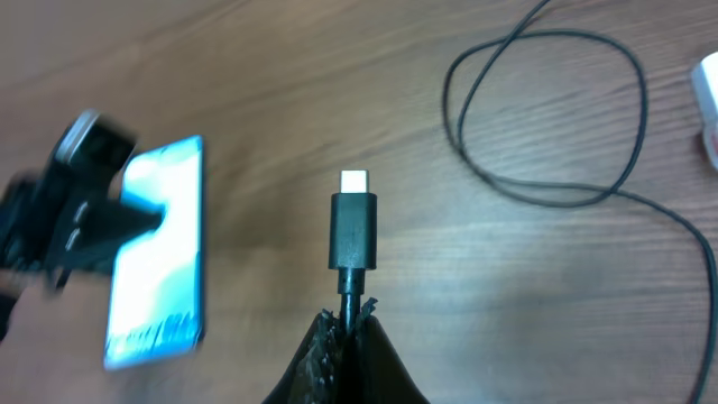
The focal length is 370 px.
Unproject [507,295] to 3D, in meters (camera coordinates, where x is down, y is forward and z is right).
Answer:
(0.094, 0.357, 0.150)

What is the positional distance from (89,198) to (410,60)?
34.9cm

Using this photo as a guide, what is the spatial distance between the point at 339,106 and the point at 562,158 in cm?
25.7

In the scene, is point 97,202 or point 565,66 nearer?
point 97,202

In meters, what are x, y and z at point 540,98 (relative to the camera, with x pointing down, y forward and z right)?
(-0.105, 0.371, 0.189)

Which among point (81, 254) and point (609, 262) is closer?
point (81, 254)

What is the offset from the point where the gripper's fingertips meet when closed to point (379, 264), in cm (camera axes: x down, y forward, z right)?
(3.7, 31.4, 2.7)

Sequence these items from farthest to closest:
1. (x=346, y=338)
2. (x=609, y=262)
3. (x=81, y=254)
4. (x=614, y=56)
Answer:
1. (x=614, y=56)
2. (x=609, y=262)
3. (x=81, y=254)
4. (x=346, y=338)

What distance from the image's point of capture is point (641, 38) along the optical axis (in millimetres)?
345

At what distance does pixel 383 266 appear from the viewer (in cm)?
40.7

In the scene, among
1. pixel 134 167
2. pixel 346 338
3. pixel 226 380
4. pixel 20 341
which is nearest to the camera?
pixel 346 338

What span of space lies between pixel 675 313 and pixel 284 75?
492mm

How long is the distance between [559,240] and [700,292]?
0.366 ft

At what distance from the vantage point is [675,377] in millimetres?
303

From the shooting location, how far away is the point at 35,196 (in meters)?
0.253

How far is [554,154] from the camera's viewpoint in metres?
0.359

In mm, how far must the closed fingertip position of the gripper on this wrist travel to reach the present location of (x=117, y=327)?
226

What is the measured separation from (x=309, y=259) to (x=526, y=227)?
244 millimetres

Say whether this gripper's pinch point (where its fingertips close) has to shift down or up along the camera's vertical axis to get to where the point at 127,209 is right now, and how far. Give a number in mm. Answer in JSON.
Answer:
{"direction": "up", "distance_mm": 28}

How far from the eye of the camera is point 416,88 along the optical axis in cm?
42.2

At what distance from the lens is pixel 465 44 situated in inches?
16.06

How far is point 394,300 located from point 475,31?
311mm

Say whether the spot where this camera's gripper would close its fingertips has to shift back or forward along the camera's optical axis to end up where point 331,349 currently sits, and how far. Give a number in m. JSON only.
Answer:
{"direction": "back", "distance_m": 0.023}

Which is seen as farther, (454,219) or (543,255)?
(454,219)

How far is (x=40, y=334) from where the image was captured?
1.980 feet

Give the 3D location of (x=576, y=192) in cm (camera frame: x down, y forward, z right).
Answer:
(-0.8, 34.7, 21.2)

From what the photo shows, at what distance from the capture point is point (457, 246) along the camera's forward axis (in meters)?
0.381
